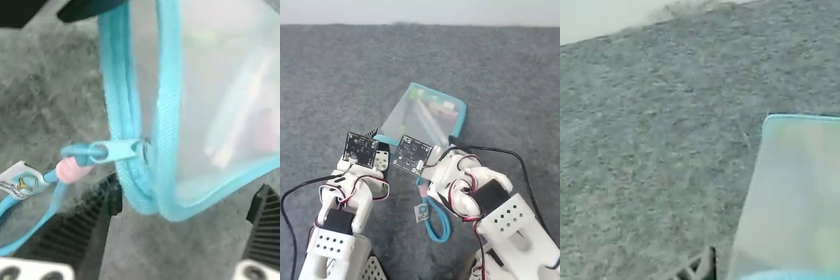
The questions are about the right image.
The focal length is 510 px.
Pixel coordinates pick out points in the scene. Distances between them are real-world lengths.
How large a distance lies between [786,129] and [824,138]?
0.90 inches

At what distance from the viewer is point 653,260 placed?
0.232 m

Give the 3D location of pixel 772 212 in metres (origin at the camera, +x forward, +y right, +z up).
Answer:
(0.219, 0.031, -0.032)

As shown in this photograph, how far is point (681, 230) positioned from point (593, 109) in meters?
0.118

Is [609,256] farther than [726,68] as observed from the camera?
No

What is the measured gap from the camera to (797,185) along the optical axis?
22.7 cm

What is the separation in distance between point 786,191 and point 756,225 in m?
0.022

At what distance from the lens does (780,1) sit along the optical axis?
0.369 m

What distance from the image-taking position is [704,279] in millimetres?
114

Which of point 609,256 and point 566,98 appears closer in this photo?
point 609,256

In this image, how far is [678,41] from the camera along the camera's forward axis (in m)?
0.360

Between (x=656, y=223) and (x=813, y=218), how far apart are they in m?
0.078

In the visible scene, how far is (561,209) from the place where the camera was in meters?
0.270

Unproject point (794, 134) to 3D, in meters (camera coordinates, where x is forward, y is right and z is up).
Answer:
(0.256, 0.048, 0.003)

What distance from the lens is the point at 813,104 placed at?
28.0 cm

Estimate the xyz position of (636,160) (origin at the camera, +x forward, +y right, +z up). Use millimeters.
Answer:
(281, -34, -11)

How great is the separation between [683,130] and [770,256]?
4.28 inches

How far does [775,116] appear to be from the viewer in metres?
0.278

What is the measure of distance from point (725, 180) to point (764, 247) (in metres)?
0.056

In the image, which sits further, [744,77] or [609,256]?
[744,77]

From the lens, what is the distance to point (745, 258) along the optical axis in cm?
20.5
